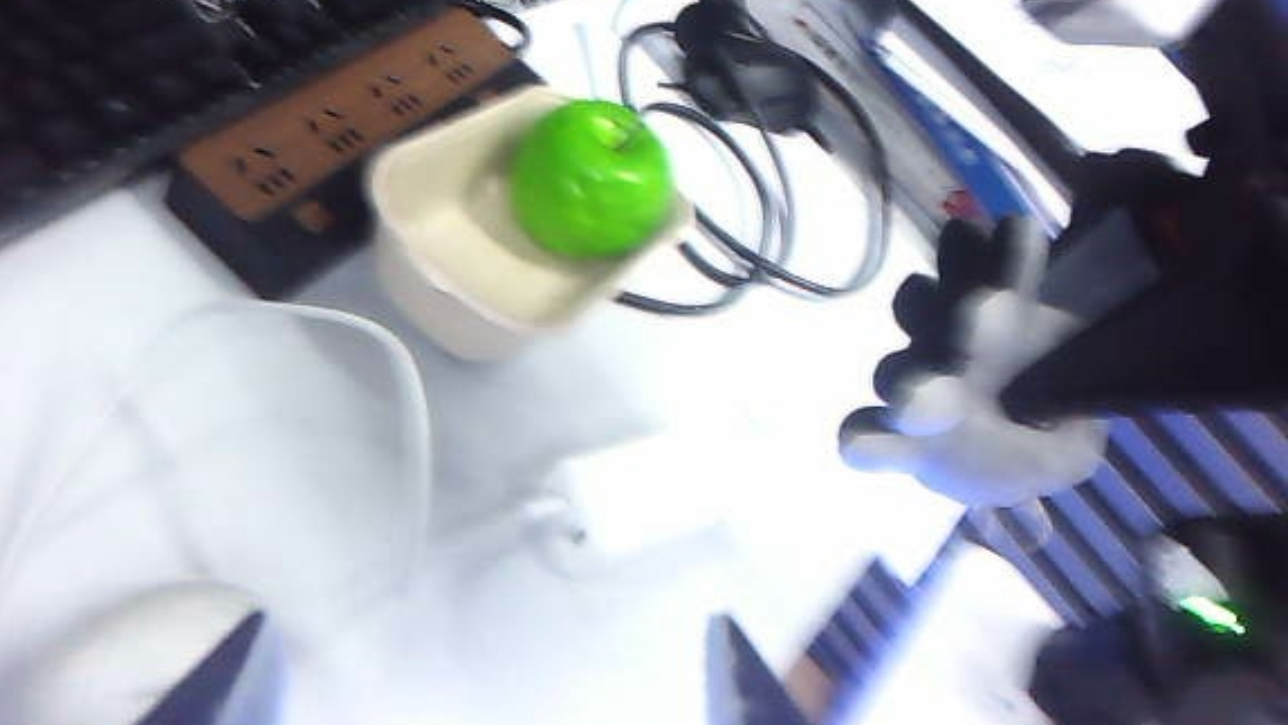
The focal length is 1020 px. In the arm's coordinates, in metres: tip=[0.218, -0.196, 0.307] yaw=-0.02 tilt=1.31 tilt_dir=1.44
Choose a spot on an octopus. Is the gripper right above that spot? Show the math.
Octopus: at (974, 436)
Where the gripper would land: below the picture
Error right in the picture ≈ 0.169 m
Error up in the picture ≈ 0.121 m
Picture right, in the arm's axes = (cos(yaw), sin(yaw)) = (cos(-0.02), sin(-0.02)) = (1.000, -0.020)
Picture up, in the arm's axes = (-sin(yaw), cos(yaw)) = (0.020, 1.000)
Move = error right × picture right + error up × picture up = 0.169 × (1.000, -0.020) + 0.121 × (0.020, 1.000) = (0.171, 0.118) m
Goal = tip + move = (0.218, -0.196) + (0.171, 0.118) = (0.389, -0.078) m
Distance to move = √(0.171² + 0.118²) = 0.208 m
Lined up (within 0.02 m)? 0.208 ≥ 0.02, so no
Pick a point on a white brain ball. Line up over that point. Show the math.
White brain ball: at (122, 670)
Where the gripper would land: below the picture
Error right in the picture ≈ -0.027 m
Error up in the picture ≈ 0.072 m
Picture right, in the arm's axes = (cos(yaw), sin(yaw)) = (cos(-0.02), sin(-0.02)) = (1.000, -0.020)
Picture up, in the arm's axes = (-sin(yaw), cos(yaw)) = (0.020, 1.000)
Move = error right × picture right + error up × picture up = -0.027 × (1.000, -0.020) + 0.072 × (0.020, 1.000) = (-0.026, 0.073) m
Goal = tip + move = (0.218, -0.196) + (-0.026, 0.073) = (0.192, -0.123) m
Distance to move = √((-0.026)² + 0.073²) = 0.077 m
Lined up before moving (within 0.02 m)? 0.077 ≥ 0.02, so no
